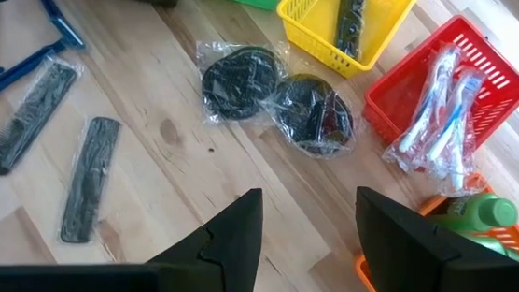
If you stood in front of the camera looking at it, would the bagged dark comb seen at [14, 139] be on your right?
yes
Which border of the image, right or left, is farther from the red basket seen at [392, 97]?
left
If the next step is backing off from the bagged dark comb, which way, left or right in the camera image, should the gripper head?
right
